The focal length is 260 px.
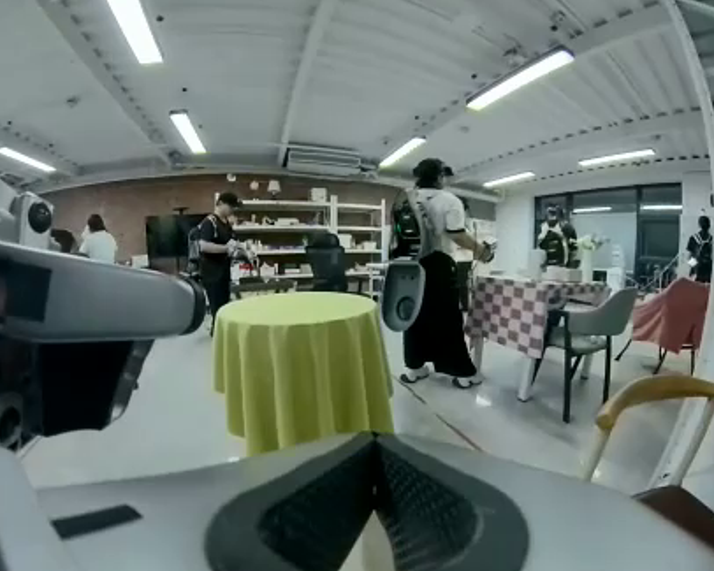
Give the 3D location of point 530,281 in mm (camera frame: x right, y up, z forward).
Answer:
(1007, 34, 1360)

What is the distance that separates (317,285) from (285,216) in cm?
232.8

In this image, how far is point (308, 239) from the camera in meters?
4.821

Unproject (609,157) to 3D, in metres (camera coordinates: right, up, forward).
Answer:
(3.622, 1.983, 2.711)

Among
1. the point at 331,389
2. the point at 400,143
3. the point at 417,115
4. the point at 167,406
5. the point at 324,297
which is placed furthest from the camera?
the point at 400,143

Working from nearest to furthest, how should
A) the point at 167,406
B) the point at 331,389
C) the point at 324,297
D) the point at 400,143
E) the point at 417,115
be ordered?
1. the point at 331,389
2. the point at 324,297
3. the point at 167,406
4. the point at 417,115
5. the point at 400,143

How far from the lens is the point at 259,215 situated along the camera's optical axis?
455.6 centimetres

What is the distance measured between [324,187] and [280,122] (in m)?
1.555

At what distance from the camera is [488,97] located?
2120 mm

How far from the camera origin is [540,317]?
4.172 feet

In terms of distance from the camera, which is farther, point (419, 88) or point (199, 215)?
point (199, 215)

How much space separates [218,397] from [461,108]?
151.52 inches

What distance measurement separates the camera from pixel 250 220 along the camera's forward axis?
451.3 centimetres

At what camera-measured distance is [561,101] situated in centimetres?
229.2

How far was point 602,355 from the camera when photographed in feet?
6.113

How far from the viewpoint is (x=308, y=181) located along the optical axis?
4.734 m

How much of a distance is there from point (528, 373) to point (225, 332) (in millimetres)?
1614

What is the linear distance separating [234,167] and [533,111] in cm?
471.3

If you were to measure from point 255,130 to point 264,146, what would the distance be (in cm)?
52.5

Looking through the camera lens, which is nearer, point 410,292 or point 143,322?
point 143,322

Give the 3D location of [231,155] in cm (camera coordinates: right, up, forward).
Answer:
(-223.5, 231.0, 429.3)

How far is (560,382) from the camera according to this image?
60.66 inches

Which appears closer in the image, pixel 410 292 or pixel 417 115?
pixel 410 292
